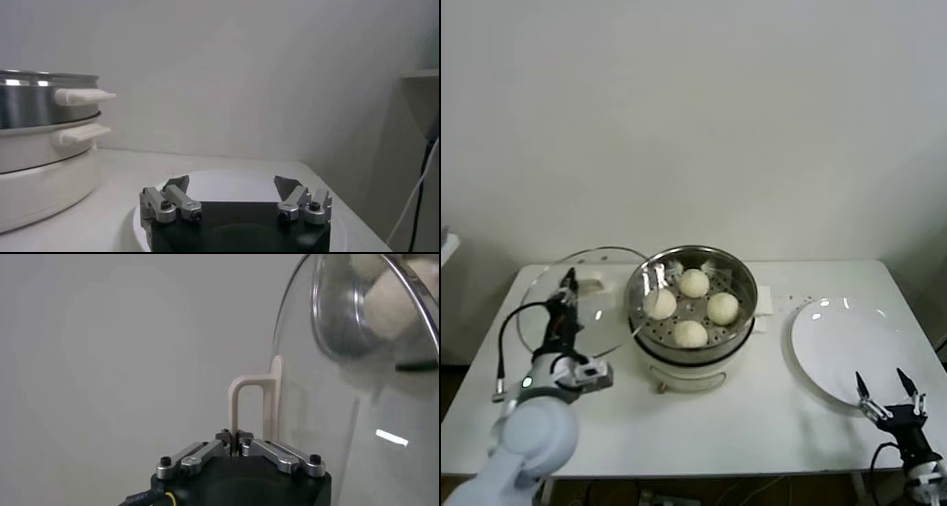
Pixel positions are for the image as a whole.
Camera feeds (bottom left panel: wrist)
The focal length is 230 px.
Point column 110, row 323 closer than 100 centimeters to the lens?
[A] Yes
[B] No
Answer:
[A] Yes
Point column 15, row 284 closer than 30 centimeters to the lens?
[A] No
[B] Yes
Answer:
[A] No
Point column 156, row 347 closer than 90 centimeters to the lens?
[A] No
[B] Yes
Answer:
[B] Yes
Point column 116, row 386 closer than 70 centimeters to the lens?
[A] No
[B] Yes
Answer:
[B] Yes
